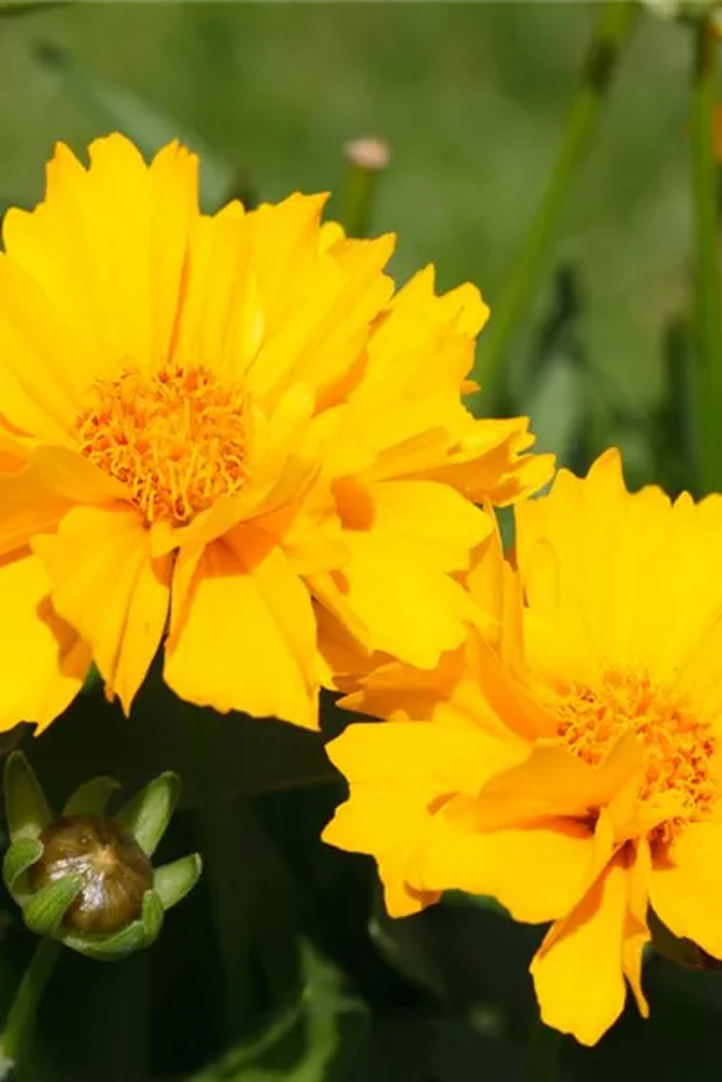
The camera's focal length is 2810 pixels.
Tell me if the orange flower center @ 656,736 is beyond 10 centimetres from the camera. Yes or no?
Yes.
Straight-line distance, the spot at pixel 706,864 to the yellow petal @ 109,592? Answer in a sentence.
The estimated distance from the yellow petal @ 109,592 to the spot at pixel 706,864 is 5.8 centimetres.
I want to know how far the flower disc floret @ 166,439 is from the camera. Answer in a sentence.
The range from the camera to the flower disc floret @ 166,439 is 26.6 centimetres.
